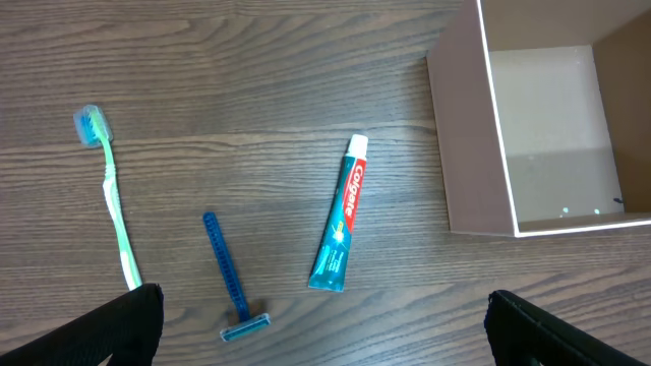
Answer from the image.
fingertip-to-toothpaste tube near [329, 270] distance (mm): 210
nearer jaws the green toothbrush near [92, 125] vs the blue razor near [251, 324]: blue razor
